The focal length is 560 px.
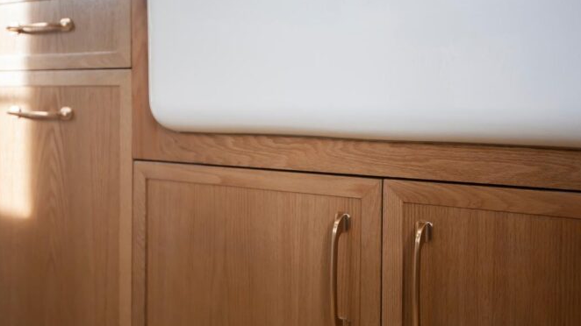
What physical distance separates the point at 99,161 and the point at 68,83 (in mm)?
156

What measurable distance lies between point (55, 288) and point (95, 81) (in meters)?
0.40

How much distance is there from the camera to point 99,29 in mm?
1008

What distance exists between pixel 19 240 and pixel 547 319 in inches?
37.3

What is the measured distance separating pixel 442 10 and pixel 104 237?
0.70m

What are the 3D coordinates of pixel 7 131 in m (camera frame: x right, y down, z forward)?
(-0.55, -0.06, 1.12)

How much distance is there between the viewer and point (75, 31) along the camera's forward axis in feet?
3.40

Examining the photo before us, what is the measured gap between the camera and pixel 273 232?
84 centimetres

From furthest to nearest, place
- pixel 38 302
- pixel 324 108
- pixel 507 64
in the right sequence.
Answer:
pixel 38 302, pixel 324 108, pixel 507 64

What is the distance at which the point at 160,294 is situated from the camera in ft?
3.14

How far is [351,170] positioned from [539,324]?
0.31 metres

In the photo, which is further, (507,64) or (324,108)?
(324,108)

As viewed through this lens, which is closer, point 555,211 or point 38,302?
point 555,211

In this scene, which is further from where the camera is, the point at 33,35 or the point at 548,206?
the point at 33,35

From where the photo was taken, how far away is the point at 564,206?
646mm

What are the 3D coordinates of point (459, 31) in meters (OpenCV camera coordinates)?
(0.20, -0.16, 0.67)

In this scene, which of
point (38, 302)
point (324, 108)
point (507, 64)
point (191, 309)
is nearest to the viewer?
point (507, 64)

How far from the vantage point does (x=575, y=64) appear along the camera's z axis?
0.61 m

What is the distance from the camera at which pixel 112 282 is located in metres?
1.01

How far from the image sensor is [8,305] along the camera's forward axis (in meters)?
1.13

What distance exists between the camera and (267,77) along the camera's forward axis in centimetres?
81

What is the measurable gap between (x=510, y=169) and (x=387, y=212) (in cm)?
17

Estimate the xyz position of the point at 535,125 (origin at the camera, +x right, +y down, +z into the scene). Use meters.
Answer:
(0.28, -0.04, 0.64)
